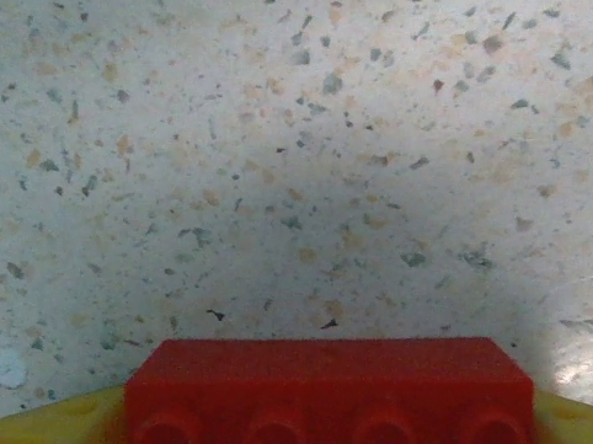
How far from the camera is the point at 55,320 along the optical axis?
0.093 meters

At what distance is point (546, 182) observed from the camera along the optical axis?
86mm

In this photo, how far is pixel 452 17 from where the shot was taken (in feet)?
0.276

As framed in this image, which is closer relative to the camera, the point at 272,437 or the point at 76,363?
the point at 272,437

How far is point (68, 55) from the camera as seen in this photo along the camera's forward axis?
8.8 centimetres

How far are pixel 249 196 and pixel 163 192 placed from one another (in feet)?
0.052

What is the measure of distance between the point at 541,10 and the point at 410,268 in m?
0.051

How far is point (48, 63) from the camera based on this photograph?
0.088m

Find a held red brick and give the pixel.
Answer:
(330, 436)

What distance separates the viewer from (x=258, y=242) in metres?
0.090

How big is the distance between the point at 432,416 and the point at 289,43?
0.067m

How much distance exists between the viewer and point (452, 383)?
0.073 meters

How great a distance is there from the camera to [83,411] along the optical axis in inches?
3.13

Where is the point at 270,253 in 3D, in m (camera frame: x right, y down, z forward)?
(-0.005, 0.006, 0.090)

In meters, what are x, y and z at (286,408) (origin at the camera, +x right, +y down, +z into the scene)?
(-0.002, 0.029, 0.073)

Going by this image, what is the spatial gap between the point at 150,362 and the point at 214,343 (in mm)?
12
